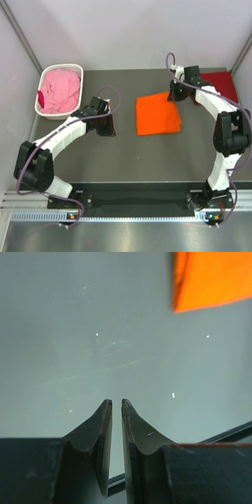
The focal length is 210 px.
In this picture, how far from the camera is the orange shirt near 227,278, in meters?
0.239

For this image, determine the depth of the spot at 67,349. Report lengths in meters.
0.201

How much distance separates the camera from the spot at 14,369, in meters?
0.188

how far away is the spot at 50,357 from the camera in this shot
Report lengths in meters.
0.198

